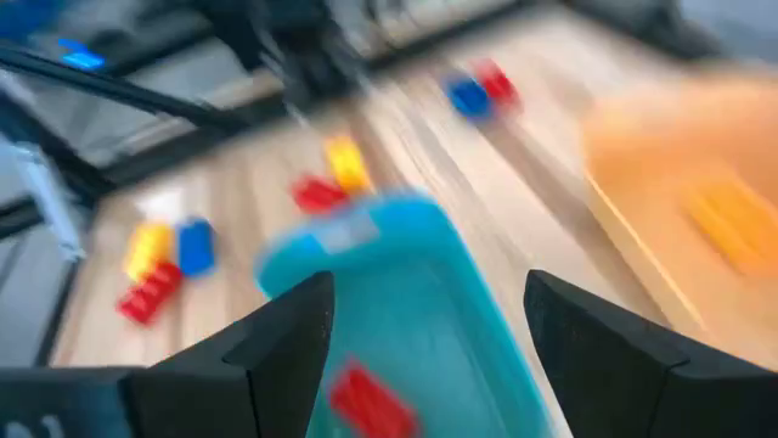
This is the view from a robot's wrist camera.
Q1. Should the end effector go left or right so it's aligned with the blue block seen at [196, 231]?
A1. left

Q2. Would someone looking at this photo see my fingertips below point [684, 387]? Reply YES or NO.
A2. NO

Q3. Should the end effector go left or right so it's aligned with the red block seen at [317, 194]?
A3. left

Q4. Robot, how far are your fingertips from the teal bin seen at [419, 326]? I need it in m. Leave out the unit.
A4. 0.21

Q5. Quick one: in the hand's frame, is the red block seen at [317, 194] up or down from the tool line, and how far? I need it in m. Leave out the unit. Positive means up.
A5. -0.07

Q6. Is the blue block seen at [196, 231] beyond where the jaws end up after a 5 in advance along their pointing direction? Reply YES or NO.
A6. YES

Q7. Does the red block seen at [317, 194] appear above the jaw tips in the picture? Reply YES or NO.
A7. YES

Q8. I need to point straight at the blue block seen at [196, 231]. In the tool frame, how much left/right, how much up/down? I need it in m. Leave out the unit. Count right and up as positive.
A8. [-0.23, -0.11]

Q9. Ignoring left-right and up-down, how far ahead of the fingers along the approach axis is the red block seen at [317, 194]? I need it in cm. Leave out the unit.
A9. 30

